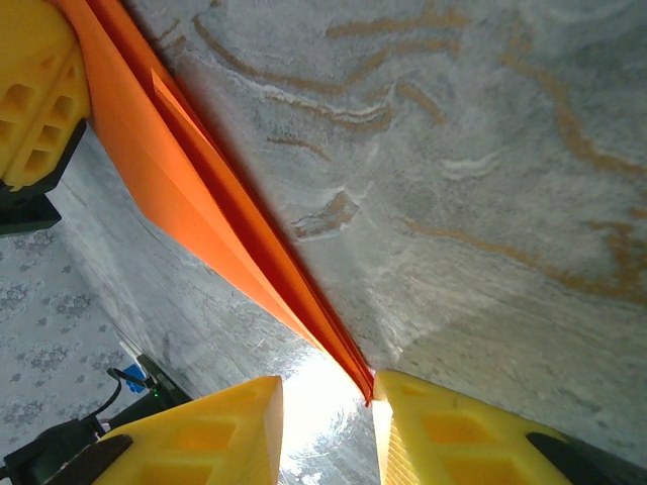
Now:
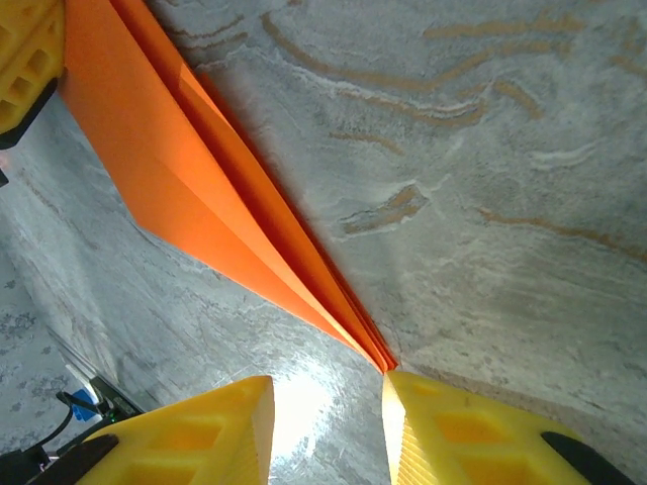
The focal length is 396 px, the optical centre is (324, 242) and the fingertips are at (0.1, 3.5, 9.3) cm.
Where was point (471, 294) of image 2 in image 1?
[411, 305]
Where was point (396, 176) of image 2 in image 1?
[328, 182]
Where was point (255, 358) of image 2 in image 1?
[250, 349]
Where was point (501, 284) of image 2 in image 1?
[435, 297]
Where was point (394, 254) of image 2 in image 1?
[340, 260]
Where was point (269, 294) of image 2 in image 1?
[250, 293]
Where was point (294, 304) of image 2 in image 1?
[270, 305]
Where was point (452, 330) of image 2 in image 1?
[400, 339]
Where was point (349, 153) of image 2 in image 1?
[286, 157]
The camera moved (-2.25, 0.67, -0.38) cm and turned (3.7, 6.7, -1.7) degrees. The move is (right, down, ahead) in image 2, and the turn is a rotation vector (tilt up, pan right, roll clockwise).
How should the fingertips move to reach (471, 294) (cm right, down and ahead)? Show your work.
Match in image 1: (411, 305)
Lens distortion: small
Without the rotation = (411, 305) rotated by (-3.7, -6.7, 1.7) degrees = (362, 332)
Shift in x = 362 - 471 = -109 px
Pixels from centre = 362 - 324 = 38 px
Depth = (focal length * move right - pixels from centre * move ahead) / shift = (396 * (-2.25) - 38 * (-0.38)) / (-109) = (-891 - (-14.44)) / (-109) = -876.56 / (-109) = 8.0 cm
Right of the camera = (x - centre x) * depth / focal length = (471 - 324) * 8.0 / 396 = 3.0 cm
Down from the camera = (y - centre y) * depth / focal length = (294 - 242) * 8.0 / 396 = 1.1 cm
From the fingertips = (right, down, depth) - fingertips = (3.0, 1.1, 8.0) - (0.1, 3.5, 9.3) = (2.9, -2.4, -1.3) cm
If I closed now, would that point be between the fingertips? no
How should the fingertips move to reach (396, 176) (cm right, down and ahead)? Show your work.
Match in image 1: (328, 182)
Lens distortion: small
Without the rotation = (328, 182) rotated by (-3.7, -6.7, 1.7) degrees = (283, 207)
Shift in x = 283 - 396 = -113 px
Pixels from centre = 283 - 324 = -41 px
Depth = (focal length * move right - pixels from centre * move ahead) / shift = (396 * (-2.25) - (-41) * (-0.38)) / (-113) = (-891 - 15.58) / (-113) = -906.58 / (-113) = 8.0 cm
Right of the camera = (x - centre x) * depth / focal length = (396 - 324) * 8.0 / 396 = 1.5 cm
Down from the camera = (y - centre y) * depth / focal length = (176 - 242) * 8.0 / 396 = -1.3 cm
From the fingertips = (right, down, depth) - fingertips = (1.5, -1.3, 8.0) - (0.1, 3.5, 9.3) = (1.4, -4.8, -1.3) cm
If I closed now, would that point be between the fingertips? no
